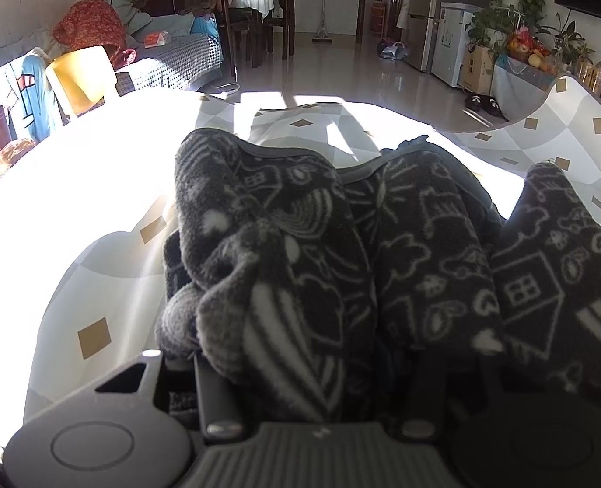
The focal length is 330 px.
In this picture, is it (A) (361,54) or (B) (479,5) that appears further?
(A) (361,54)

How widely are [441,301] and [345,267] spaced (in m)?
0.038

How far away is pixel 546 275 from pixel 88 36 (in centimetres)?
140.9

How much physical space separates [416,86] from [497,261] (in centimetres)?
250.1

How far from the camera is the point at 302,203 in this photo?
5.26 inches

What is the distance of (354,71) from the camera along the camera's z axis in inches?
97.70

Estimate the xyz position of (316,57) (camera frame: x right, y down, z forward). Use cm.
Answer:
(13.4, -181.7, 280.7)

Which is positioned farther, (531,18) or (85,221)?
(531,18)

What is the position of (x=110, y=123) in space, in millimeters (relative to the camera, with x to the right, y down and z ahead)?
(-404, -255, 572)

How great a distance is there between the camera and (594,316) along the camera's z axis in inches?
3.30

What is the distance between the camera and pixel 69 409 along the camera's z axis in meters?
0.057

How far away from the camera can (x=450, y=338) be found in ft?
0.322

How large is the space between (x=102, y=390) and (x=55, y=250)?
39.1 cm

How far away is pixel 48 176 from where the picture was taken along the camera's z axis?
414 mm

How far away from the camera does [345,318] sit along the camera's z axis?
0.111 meters

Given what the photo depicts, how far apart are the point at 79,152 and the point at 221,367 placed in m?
0.598

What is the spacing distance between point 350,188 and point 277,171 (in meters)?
0.036

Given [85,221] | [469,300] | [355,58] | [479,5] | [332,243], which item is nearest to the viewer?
[469,300]

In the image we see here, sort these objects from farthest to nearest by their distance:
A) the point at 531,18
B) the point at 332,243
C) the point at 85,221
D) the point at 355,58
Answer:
the point at 355,58
the point at 531,18
the point at 85,221
the point at 332,243

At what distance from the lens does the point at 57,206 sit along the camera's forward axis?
0.391 m

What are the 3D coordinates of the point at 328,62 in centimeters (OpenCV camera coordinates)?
(23.7, -167.7, 267.1)

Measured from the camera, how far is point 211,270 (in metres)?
0.087

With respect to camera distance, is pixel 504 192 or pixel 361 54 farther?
pixel 361 54
